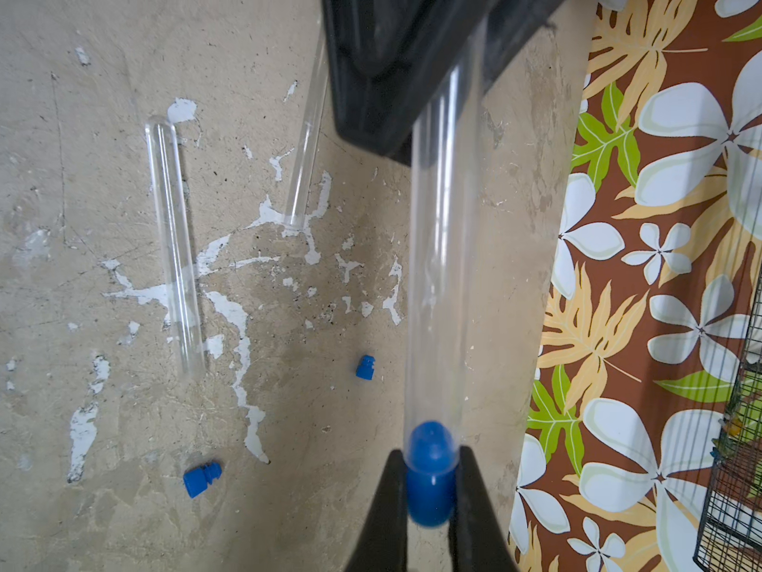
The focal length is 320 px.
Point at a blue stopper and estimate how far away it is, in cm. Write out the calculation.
Position in the image: (429, 490)
Opposite edges: (430, 527), (432, 421)
Size in pixels = √((432 - 430)² + (527 - 421)²) = 106 px
Actual size ≈ 2.5 cm
Distance = focal length · actual size / size in pixels = 320 · 2.5 / 106 = 7.5 cm
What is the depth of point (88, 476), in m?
0.188
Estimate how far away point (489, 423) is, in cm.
52.6
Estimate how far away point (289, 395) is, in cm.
26.9
